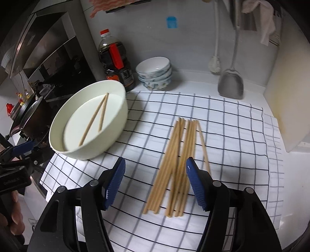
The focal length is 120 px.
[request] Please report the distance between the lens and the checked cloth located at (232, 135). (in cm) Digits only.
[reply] 26.0
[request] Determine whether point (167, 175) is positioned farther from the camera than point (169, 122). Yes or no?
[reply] No.
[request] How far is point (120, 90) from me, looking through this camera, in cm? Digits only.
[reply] 34.0
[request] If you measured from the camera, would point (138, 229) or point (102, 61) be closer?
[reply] point (138, 229)
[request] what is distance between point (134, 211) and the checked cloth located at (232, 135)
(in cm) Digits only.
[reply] 29.0
